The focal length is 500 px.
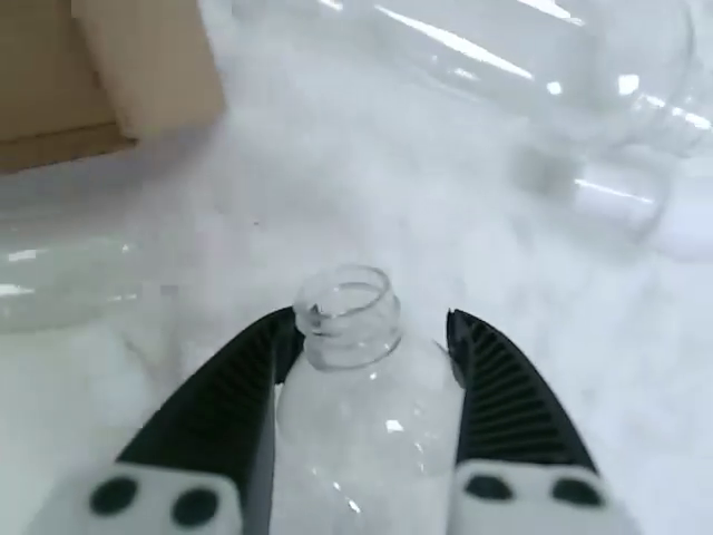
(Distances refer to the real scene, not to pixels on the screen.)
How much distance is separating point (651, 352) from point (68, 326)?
20.7 cm

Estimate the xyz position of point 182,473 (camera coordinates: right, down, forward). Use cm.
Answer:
(-2.9, 3.2, 7.8)

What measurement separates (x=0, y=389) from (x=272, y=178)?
0.488 feet

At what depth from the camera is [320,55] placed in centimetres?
13.9

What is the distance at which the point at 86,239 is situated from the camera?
17.1 centimetres

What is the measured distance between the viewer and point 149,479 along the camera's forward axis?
0.077m

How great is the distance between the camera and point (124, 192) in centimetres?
16.2

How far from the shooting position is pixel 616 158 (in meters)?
0.145

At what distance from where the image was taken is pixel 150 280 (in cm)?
17.6

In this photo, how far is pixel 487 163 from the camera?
0.148 m

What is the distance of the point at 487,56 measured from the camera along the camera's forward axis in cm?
13.6

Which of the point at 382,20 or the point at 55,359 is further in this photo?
the point at 55,359

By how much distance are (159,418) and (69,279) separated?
11.3 cm

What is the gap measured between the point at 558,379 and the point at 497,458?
10.6cm

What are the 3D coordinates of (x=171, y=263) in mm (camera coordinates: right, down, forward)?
(-67, -1, 172)
